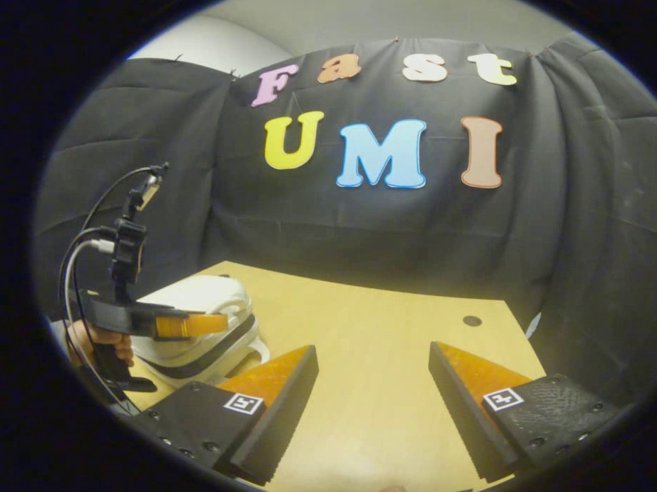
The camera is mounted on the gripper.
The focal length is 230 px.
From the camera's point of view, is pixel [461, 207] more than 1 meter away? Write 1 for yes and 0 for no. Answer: 0
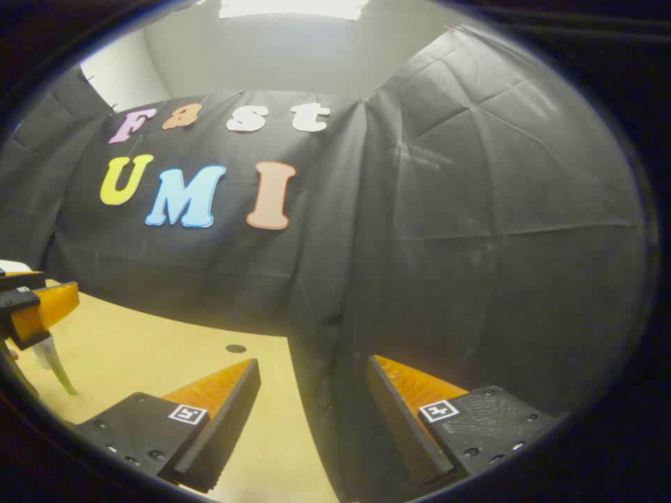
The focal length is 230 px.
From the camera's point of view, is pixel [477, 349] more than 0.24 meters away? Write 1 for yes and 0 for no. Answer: 1
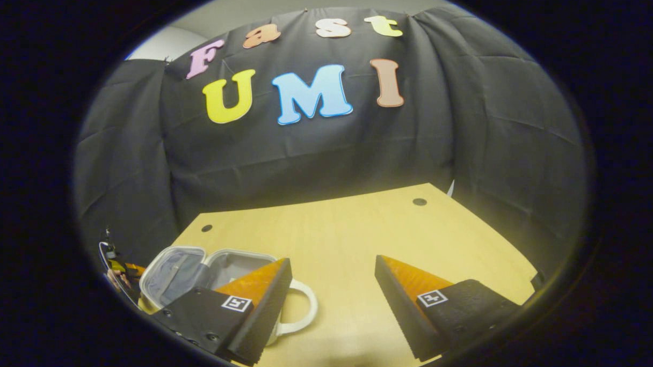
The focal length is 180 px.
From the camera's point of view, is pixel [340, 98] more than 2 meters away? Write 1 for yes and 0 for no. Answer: 0
